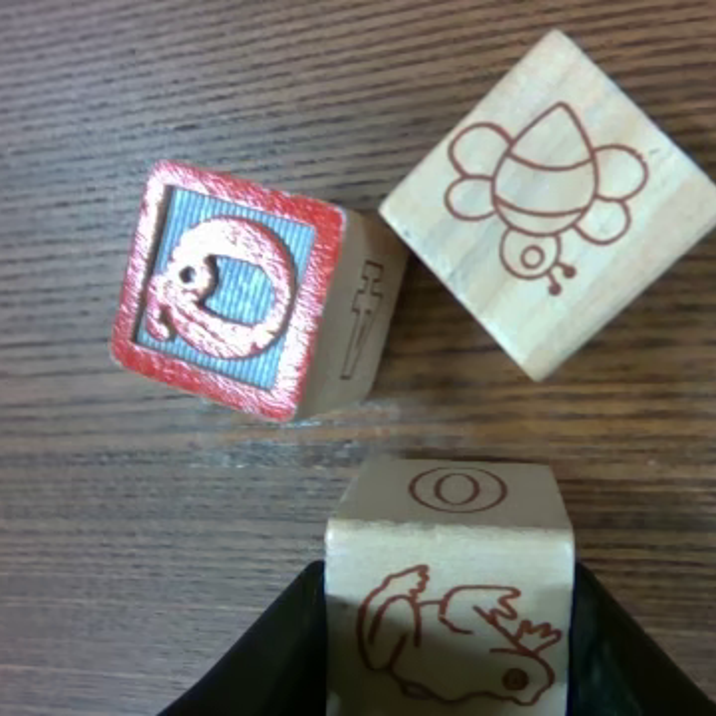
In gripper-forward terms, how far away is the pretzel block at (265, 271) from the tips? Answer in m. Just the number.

0.009

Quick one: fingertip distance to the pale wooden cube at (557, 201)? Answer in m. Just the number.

0.058

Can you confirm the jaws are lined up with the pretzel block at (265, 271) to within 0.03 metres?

no

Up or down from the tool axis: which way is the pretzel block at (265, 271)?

up

